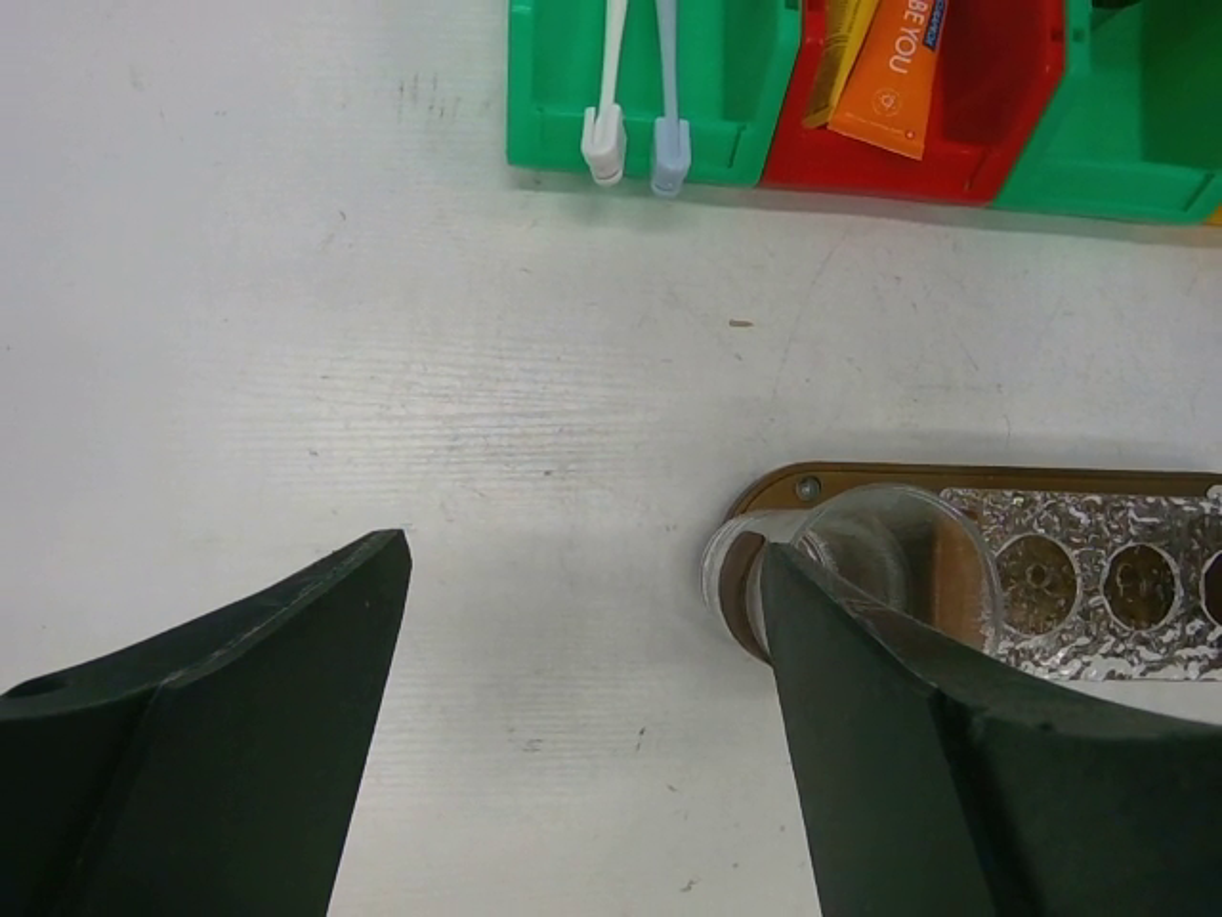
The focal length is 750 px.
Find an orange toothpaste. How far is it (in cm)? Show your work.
Location: (888, 94)
Edges: (854, 67), (933, 80)
Size in the image = √((933 − 854)² + (80 − 67)²) = 80 px
Actual size ≈ 3.8 cm
Depth = focal length × actual size ÷ size in the image = 750 × 3.8 ÷ 80 = 35.6 cm
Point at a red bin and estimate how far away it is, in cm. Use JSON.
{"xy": [1003, 48], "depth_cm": 34.0}
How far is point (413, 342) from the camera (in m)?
0.361
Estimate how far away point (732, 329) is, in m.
0.382
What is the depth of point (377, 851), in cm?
34.8
